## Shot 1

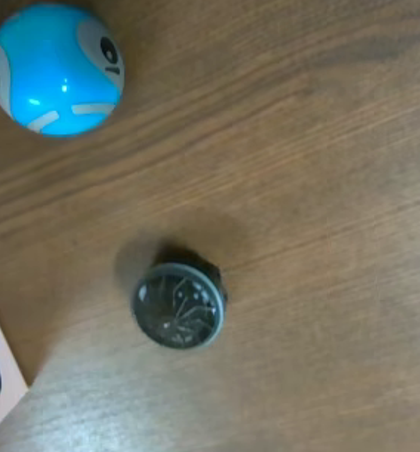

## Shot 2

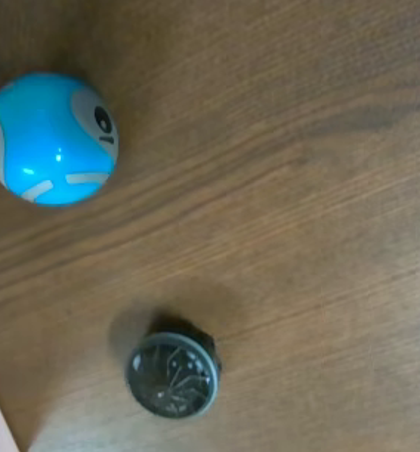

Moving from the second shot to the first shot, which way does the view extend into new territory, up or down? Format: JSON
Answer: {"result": "down"}
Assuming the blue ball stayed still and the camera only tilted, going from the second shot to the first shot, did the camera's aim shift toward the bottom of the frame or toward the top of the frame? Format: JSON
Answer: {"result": "toward the bottom of the frame"}
